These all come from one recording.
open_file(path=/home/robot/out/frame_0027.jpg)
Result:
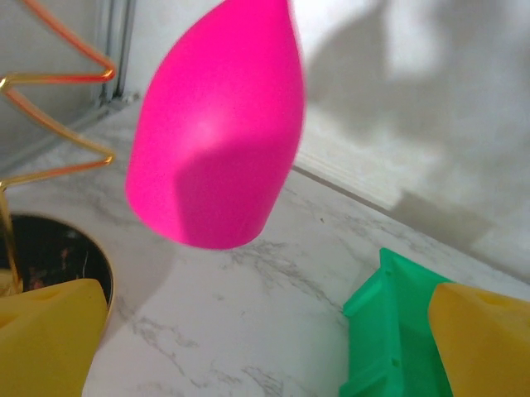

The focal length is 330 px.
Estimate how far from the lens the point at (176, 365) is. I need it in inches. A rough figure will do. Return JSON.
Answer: {"result_in": 10}
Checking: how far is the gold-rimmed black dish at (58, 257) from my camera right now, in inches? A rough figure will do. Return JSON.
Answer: {"result_in": 10}
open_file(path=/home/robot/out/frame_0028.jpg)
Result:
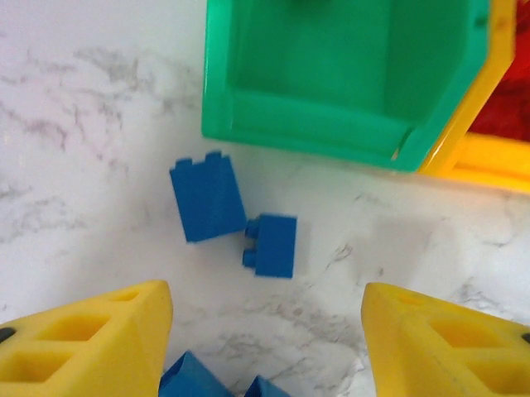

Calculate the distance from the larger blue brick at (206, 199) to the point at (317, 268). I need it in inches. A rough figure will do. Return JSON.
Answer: {"result_in": 3}
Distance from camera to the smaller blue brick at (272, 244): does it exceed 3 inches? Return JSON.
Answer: {"result": true}
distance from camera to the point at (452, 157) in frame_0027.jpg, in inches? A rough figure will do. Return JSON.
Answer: {"result_in": 19}
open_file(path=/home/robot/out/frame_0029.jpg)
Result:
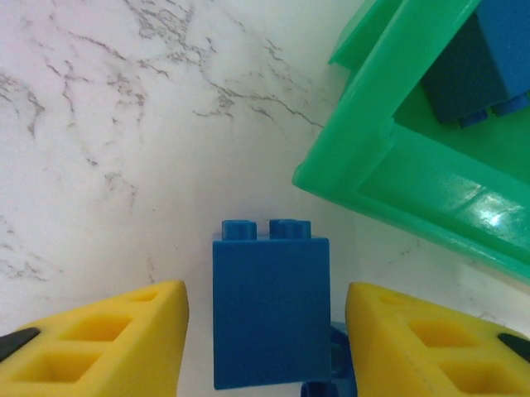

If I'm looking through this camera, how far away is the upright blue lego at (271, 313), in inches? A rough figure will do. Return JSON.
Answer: {"result_in": 3}
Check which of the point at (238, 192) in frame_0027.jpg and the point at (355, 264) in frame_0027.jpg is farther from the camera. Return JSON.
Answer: {"result": "point at (355, 264) in frame_0027.jpg"}
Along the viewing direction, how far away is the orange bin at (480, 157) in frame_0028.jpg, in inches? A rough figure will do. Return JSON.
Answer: {"result_in": 7}
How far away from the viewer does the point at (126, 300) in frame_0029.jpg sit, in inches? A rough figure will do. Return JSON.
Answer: {"result_in": 3}
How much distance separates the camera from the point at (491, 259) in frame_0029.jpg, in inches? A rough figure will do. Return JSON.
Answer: {"result_in": 4}
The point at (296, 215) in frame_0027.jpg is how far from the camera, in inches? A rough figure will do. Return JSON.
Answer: {"result_in": 18}
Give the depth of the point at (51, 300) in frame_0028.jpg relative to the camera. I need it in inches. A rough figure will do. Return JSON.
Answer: {"result_in": 7}
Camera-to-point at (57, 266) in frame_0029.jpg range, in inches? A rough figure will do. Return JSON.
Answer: {"result_in": 4}
